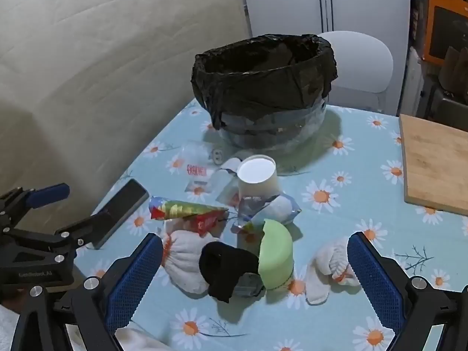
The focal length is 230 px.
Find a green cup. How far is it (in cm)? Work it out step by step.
Pixel: (276, 255)
Edge pixels: (258, 254), (293, 256)
Apparent size = √((293 - 258)² + (256 - 254)²) = 35 px
True size ≈ 3.7 cm
Distance = focal length · true size / apparent size = 230 · 3.7 / 35 = 24.3 cm
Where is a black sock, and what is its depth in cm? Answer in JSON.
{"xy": [229, 266], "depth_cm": 23.3}
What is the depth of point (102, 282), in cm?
6.4
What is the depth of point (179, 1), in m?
0.557
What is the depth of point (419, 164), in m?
0.346
